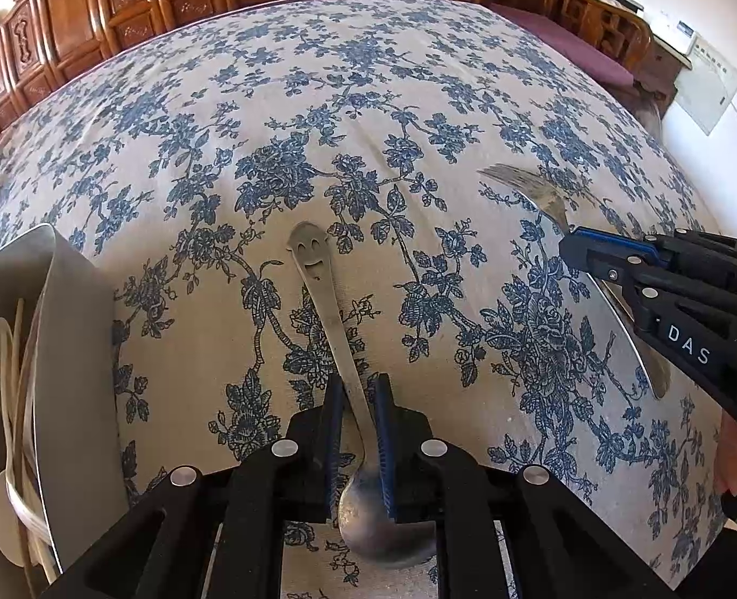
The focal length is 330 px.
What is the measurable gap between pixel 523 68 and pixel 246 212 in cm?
34.2

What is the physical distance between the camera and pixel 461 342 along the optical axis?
14.0cm

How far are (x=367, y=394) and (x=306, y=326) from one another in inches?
1.54

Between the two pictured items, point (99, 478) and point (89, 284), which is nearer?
point (99, 478)

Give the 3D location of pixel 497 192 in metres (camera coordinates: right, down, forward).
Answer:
(0.077, -0.063, 0.180)

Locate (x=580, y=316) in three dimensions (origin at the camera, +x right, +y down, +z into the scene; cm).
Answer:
(11.1, 0.8, 14.7)

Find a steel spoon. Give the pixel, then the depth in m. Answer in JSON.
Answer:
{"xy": [330, 324], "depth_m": 0.139}

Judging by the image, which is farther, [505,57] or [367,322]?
[505,57]

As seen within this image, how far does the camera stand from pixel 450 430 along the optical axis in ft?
0.40

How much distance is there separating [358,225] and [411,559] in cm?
15.2

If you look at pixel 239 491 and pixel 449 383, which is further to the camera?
pixel 449 383

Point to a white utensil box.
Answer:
(69, 346)

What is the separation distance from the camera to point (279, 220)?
6.45 inches

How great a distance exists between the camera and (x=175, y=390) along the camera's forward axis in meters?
0.12

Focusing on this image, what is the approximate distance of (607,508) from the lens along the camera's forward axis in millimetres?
104

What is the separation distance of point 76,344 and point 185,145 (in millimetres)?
164

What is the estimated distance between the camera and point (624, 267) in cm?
11.5

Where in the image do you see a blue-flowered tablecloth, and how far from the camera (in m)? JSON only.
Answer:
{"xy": [359, 114], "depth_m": 0.208}

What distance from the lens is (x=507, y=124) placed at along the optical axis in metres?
0.21

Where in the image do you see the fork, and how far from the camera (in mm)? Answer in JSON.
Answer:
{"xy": [531, 190], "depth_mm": 161}

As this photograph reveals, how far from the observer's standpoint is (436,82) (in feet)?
0.78
